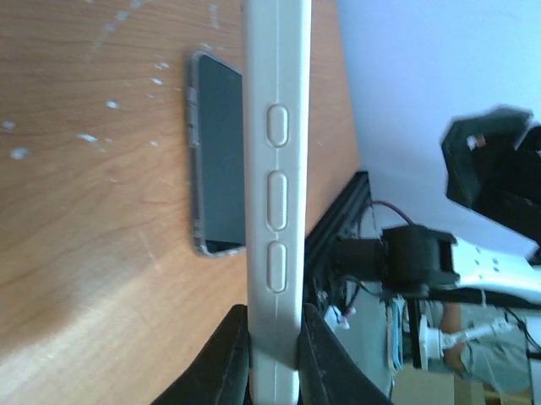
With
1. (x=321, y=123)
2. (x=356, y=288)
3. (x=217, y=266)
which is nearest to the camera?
(x=217, y=266)

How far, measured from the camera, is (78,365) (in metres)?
0.157

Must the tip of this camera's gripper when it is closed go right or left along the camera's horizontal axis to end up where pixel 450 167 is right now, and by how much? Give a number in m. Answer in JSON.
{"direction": "right", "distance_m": 0.101}

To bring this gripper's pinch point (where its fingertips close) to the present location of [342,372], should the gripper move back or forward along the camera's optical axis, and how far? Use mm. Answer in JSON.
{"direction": "back", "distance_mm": 38}

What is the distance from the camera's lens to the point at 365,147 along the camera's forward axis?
2.346 ft

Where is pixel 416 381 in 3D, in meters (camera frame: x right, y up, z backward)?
(1.373, -1.651, -3.026)

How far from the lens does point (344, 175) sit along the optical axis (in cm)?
58.8

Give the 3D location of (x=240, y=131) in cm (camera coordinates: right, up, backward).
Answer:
(-2.3, 6.1, -27.7)

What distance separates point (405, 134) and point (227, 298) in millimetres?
558

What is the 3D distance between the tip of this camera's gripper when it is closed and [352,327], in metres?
0.528

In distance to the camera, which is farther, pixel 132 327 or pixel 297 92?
pixel 132 327

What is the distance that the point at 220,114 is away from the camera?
0.253m

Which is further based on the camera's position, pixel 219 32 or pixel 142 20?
pixel 219 32

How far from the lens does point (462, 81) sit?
1.967 feet

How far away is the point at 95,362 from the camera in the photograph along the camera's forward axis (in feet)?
0.540

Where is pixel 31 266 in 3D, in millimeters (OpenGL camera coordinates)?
(-103, -27, -142)

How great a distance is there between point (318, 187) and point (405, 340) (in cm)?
114.8

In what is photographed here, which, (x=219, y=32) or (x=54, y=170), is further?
(x=219, y=32)

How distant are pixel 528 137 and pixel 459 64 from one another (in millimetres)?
476

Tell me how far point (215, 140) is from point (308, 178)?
21.0 centimetres

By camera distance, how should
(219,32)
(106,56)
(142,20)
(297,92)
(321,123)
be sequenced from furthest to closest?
(321,123)
(219,32)
(142,20)
(106,56)
(297,92)

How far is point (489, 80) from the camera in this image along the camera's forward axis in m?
0.582

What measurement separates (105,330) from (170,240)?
6.5cm

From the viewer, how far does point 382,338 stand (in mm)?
793

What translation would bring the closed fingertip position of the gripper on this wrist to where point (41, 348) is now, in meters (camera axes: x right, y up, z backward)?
(-0.101, -0.029, -0.049)

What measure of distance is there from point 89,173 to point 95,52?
65mm

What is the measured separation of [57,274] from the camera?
15.1cm
